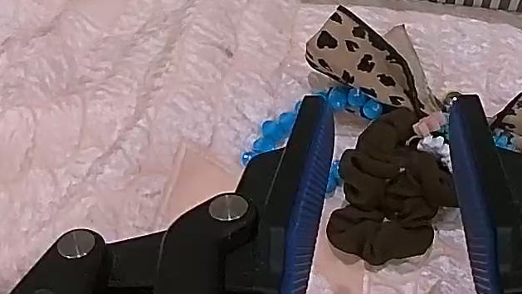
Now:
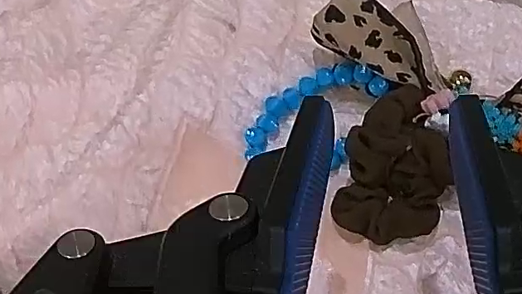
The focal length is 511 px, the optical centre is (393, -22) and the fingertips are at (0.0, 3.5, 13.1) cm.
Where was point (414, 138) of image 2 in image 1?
[407, 160]
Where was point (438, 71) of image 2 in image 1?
[431, 93]
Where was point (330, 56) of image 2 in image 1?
[325, 80]
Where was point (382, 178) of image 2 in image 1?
[376, 200]
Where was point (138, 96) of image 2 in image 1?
[137, 122]
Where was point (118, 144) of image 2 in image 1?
[119, 168]
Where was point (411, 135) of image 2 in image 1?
[404, 157]
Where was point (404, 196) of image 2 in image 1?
[399, 217]
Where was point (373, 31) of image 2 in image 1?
[365, 56]
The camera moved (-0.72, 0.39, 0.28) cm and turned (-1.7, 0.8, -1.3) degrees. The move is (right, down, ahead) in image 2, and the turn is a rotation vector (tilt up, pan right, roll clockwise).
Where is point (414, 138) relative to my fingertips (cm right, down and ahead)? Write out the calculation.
Same point in image 1: (407, 160)
Lens distortion: small
Corrected for the turn = (407, 160) rotated by (1.7, -0.8, 1.3) degrees = (396, 143)
Parallax in x = 396 - 414 = -18 px
Pixels from centre = 396 - 393 = 3 px
Depth = (focal length × move right - pixels from centre × move ahead) / parallax = (511 × (-0.72) - 3 × 0.28) / (-18) = (-367.92 - 0.84) / (-18) = -368.76 / (-18) = 20.5 cm
Right of the camera ≈ 0.9 cm
Down from the camera ≈ 6.6 cm
Offset = (right, down, depth) - fingertips = (0.9, 6.6, 20.5) - (0.0, 3.5, 13.1) = (0.9, 3.1, 7.4) cm
If I closed now, would that point be between the fingertips? no
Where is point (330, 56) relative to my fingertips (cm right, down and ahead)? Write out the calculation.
Same point in image 1: (325, 80)
Lens distortion: too large to triangulate
Depth ≈ 24.6 cm
Right of the camera = (x - centre x) × depth / focal length = (330 - 393) × 24.6 / 511 = -3.0 cm
Down from the camera = (y - centre y) × depth / focal length = (56 - (-22)) × 24.6 / 511 = 3.8 cm
Offset = (right, down, depth) - fingertips = (-3.0, 3.8, 24.6) - (0.0, 3.5, 13.1) = (-3.0, 0.3, 11.5) cm
If I closed now, would that point be between the fingertips? no
